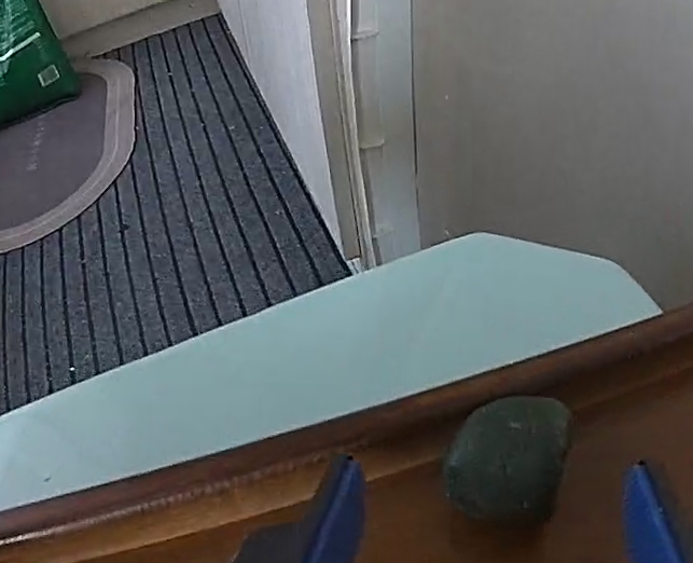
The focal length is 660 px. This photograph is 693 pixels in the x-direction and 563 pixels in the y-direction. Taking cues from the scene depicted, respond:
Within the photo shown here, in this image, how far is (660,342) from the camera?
0.146 meters

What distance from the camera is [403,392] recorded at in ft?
0.581

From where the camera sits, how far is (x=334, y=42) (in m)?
0.511

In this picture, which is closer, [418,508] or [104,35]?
[418,508]

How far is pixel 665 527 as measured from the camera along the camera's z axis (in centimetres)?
8.6

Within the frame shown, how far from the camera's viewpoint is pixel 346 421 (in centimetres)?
14.4

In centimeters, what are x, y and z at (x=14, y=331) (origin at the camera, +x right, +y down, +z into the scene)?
(-44.7, 6.1, 80.2)

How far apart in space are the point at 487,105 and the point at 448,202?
0.486 ft

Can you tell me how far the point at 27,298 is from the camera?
83.9cm

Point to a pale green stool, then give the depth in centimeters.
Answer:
(329, 367), 18.6 centimeters

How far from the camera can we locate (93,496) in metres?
0.138

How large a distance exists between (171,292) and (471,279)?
2.157 ft

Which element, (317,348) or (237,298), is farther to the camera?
(237,298)

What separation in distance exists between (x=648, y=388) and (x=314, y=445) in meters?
0.083

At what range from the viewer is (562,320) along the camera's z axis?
7.34 inches

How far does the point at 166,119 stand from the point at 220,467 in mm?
1018

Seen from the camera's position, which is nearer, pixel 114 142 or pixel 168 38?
pixel 114 142

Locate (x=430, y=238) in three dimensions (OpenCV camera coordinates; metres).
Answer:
(0.081, -0.041, 0.640)
